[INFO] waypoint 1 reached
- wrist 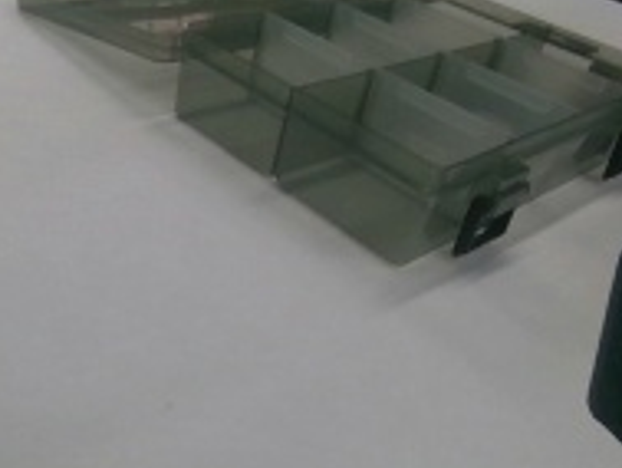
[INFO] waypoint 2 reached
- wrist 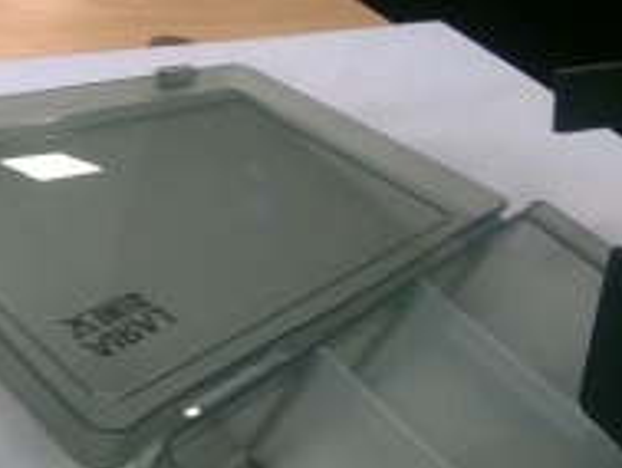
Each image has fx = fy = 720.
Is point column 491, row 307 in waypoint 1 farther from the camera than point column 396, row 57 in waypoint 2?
nope
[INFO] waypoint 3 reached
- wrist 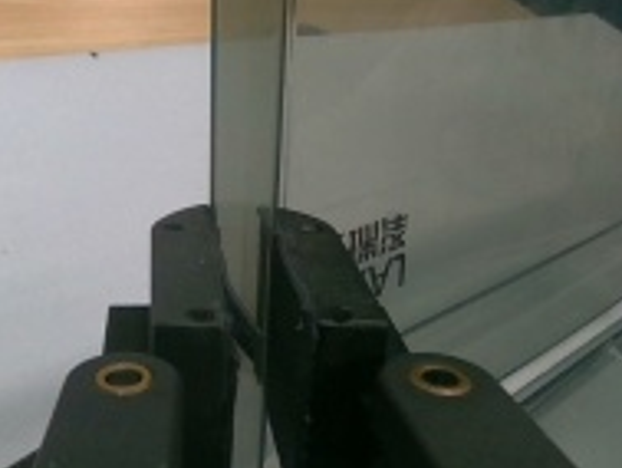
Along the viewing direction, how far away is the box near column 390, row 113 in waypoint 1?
29.5 cm
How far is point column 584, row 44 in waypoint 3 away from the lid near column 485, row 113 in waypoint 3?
4.1 cm
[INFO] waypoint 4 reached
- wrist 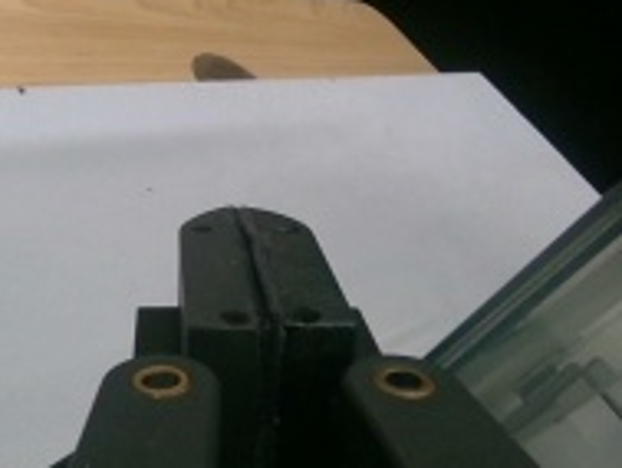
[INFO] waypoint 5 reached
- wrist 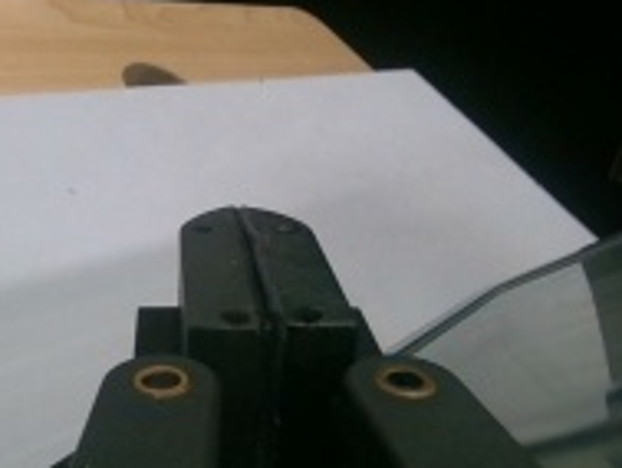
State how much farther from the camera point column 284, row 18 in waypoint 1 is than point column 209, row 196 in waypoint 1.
7.0 cm
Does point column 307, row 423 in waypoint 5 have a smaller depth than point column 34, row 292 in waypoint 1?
yep
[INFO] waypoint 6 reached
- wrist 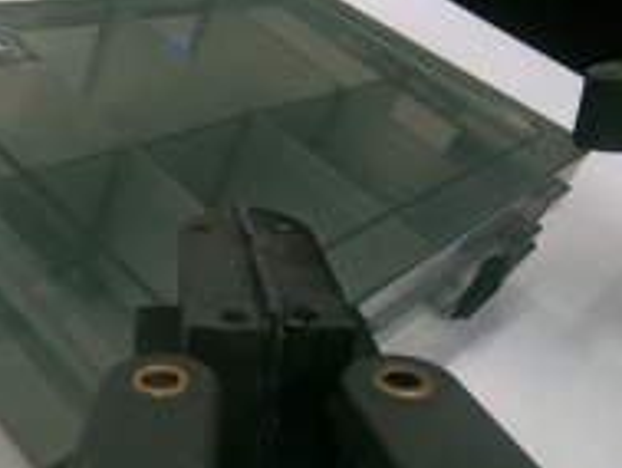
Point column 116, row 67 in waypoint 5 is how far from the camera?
37.2 cm
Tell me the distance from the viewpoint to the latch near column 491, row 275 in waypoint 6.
23.1 cm
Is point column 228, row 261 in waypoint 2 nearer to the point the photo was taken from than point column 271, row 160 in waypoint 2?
yep
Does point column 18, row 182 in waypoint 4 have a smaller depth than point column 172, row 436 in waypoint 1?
nope
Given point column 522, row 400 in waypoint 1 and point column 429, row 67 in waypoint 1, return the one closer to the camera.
point column 522, row 400 in waypoint 1
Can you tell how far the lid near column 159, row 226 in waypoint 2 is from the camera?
23.3 cm
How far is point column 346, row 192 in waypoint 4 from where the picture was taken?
32.8 cm
